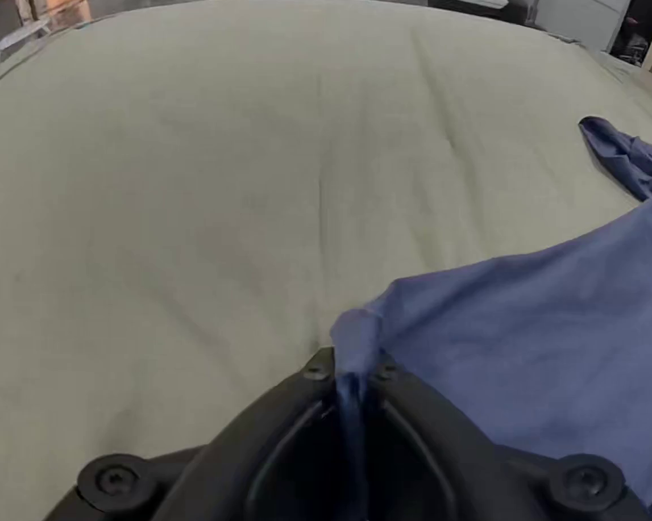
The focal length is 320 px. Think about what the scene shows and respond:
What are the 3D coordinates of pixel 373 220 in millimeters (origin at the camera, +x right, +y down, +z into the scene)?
(29, -24, 191)

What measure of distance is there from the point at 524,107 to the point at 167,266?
1.247 ft

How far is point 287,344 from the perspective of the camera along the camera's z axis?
0.149m

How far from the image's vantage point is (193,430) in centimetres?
12.5

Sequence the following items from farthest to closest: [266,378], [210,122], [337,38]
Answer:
[337,38] > [210,122] > [266,378]

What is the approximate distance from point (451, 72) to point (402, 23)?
0.218m

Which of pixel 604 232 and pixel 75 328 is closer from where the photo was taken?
pixel 75 328

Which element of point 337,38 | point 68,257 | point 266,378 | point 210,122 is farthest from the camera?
point 337,38

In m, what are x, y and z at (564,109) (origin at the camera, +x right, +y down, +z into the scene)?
(0.300, -0.179, 0.300)

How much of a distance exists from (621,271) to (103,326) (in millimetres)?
334

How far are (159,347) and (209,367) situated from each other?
28 millimetres

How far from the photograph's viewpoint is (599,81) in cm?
39.6

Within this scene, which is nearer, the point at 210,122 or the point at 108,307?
the point at 108,307

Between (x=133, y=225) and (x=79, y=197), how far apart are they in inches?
2.70

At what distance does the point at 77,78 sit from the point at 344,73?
0.381 m

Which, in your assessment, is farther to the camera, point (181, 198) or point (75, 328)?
point (181, 198)

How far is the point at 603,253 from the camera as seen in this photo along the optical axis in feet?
0.580

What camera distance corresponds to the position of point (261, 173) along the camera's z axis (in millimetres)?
211

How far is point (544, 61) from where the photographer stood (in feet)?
1.324

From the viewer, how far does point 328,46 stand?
1.144 ft

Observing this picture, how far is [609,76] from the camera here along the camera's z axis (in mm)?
433

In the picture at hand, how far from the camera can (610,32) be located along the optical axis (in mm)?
1320

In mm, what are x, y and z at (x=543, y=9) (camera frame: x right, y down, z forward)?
(1991, -2230, 1863)
